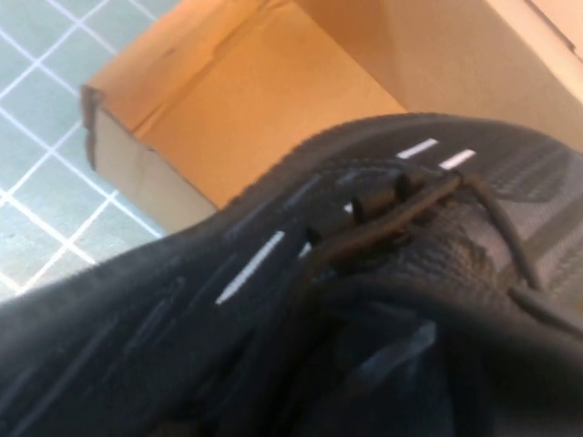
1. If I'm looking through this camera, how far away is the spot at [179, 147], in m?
0.421 m
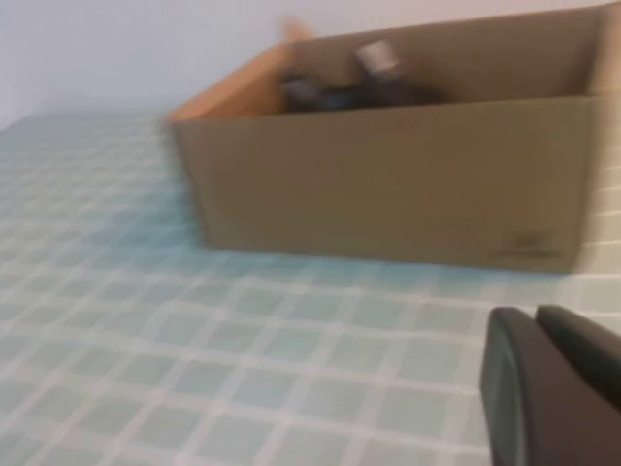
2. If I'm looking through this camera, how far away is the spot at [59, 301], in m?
0.521 m
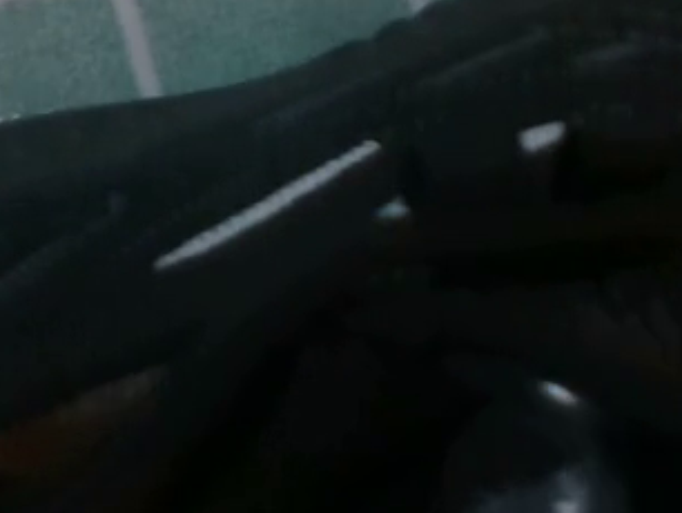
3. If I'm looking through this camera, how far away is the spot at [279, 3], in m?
0.218 m
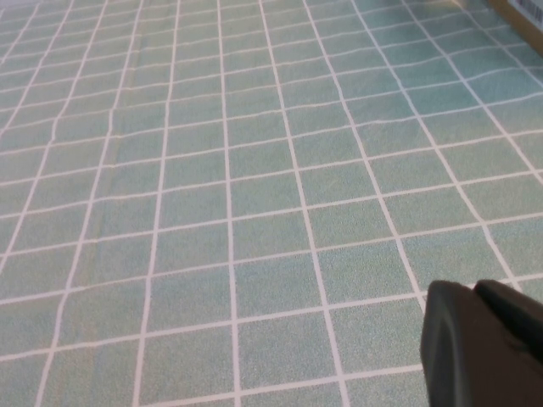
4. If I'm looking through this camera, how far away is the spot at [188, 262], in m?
0.299 m
